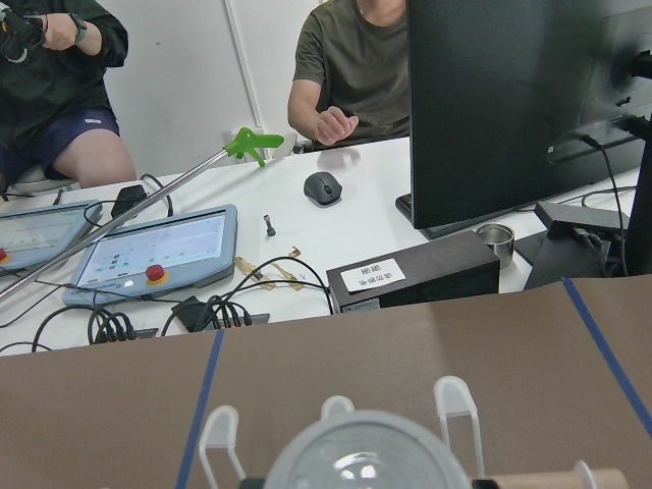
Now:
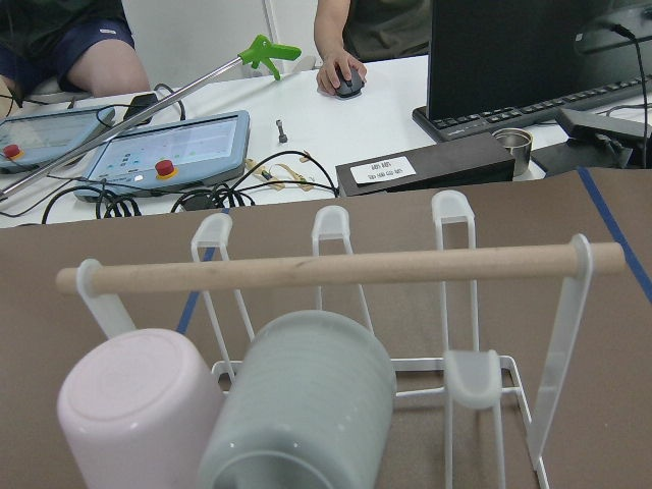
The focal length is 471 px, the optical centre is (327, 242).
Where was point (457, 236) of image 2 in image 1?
[453, 359]
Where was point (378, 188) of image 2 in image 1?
[370, 296]
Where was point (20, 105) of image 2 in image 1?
[6, 198]
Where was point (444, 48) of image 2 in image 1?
[425, 169]
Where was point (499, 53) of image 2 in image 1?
[477, 169]
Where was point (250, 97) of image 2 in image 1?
[235, 185]
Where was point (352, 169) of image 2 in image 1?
[343, 274]
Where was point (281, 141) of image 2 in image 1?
[269, 234]
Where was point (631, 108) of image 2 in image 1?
[603, 193]
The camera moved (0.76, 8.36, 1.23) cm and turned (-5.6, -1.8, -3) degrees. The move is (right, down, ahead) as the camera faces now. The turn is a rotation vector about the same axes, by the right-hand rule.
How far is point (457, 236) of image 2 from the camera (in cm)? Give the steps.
Match in image 1: (453, 359)
Lens distortion: small
With the camera's turn undone = (453, 359) rotated by (5.6, 1.8, 3) degrees = (461, 319)
Disparity in y = 319 − 236 = 83 px
Pixels from centre = 319 − 242 = 77 px
Depth = (focal length × move down − pixels from centre × move ahead) ÷ disparity = (471 × 8.36 − 77 × 1.23) ÷ 83 = (3937.56 − 94.71) ÷ 83 = 3842.85 ÷ 83 = 46.3 cm
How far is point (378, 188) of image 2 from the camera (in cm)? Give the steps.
Match in image 1: (370, 296)
Lens distortion: small
With the camera's turn undone = (370, 296) rotated by (5.6, 1.8, 3) degrees = (383, 252)
Disparity in y = 252 − 188 = 64 px
Pixels from centre = 252 − 242 = 10 px
Depth = (focal length × move down − pixels from centre × move ahead) ÷ disparity = (471 × 8.36 − 10 × 1.23) ÷ 64 = (3937.56 − 12.3) ÷ 64 = 3925.26 ÷ 64 = 61.3 cm
